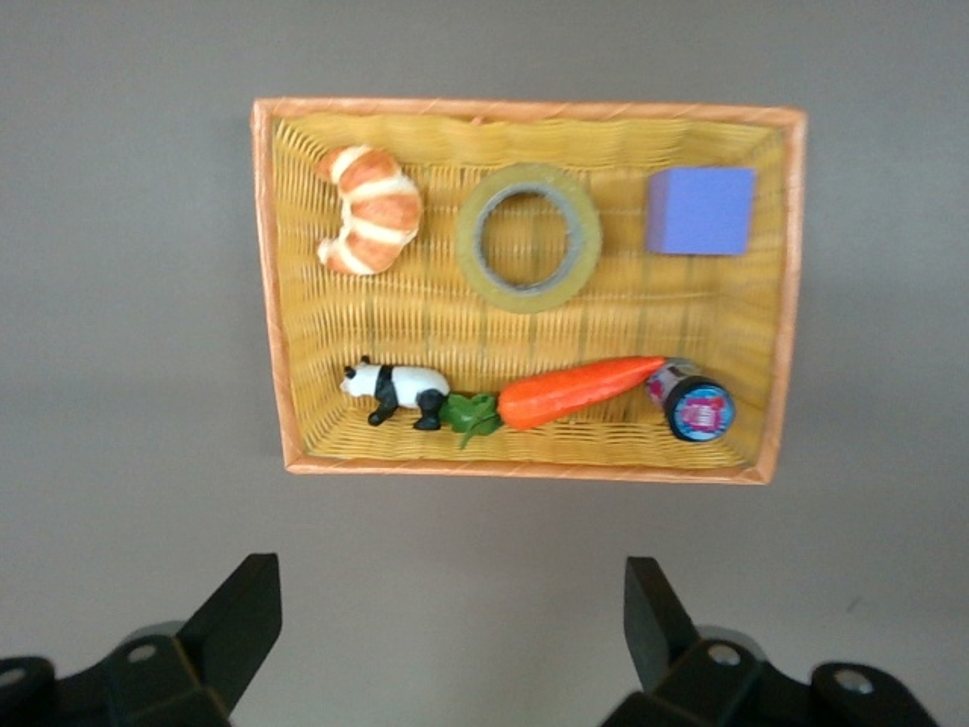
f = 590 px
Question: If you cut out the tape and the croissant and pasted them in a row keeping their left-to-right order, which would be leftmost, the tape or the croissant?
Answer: the croissant

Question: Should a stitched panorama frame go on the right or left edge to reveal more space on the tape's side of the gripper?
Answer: right

